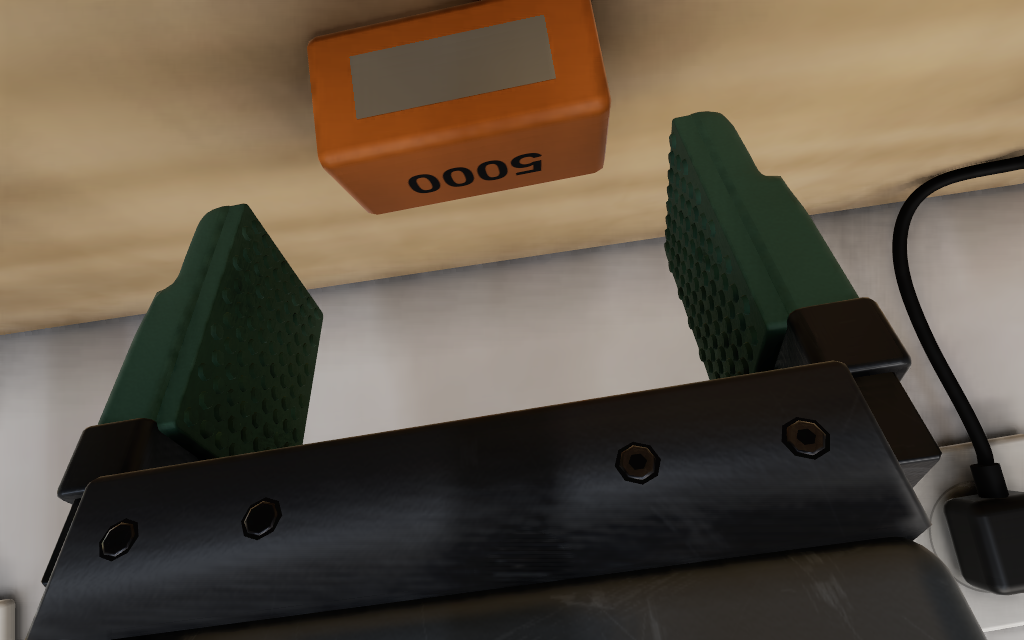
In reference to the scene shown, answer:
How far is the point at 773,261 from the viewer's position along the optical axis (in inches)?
3.31

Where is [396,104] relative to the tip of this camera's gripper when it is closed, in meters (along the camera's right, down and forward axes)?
(-0.014, -0.022, -0.015)

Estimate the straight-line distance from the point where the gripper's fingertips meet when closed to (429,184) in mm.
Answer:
14

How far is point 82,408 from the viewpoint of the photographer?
0.29 meters

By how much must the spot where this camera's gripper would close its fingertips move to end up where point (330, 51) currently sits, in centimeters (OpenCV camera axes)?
(-2.8, -3.5, -1.1)

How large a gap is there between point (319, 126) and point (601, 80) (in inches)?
2.23

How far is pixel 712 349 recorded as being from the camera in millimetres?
110

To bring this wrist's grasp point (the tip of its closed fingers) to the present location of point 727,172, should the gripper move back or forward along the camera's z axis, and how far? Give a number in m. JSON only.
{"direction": "back", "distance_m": 0.032}

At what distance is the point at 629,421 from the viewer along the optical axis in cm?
6.6

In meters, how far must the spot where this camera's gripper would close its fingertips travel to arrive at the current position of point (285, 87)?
0.06

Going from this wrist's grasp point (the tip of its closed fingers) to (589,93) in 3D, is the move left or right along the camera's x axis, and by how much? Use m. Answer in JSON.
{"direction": "right", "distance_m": 0.024}

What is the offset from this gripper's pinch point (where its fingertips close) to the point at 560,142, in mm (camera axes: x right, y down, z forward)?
(19, -17, -9)

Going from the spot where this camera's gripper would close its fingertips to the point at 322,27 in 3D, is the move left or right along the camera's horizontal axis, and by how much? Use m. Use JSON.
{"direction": "left", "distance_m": 0.030}

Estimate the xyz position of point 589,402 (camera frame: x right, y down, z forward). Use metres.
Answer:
(0.009, 0.010, 0.068)

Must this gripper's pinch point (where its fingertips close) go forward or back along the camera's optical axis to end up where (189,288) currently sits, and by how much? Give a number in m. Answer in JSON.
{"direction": "back", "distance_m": 0.026}

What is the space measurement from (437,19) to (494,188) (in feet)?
0.12

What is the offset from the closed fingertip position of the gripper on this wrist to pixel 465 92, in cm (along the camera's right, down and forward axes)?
(0.0, -2.4, -1.7)

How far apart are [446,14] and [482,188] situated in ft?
0.12

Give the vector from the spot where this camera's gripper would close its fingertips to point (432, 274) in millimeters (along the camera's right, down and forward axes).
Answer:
(-34, -4, 177)

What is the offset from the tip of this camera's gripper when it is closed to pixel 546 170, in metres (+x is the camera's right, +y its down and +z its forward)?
(0.017, -0.014, 0.003)
